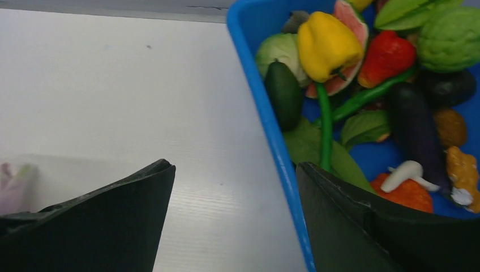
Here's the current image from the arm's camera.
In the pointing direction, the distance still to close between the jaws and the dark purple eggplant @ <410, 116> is 137 millimeters.
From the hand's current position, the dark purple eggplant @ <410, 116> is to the right.
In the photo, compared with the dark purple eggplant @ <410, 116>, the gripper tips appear lower.
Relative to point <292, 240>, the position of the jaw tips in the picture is higher.
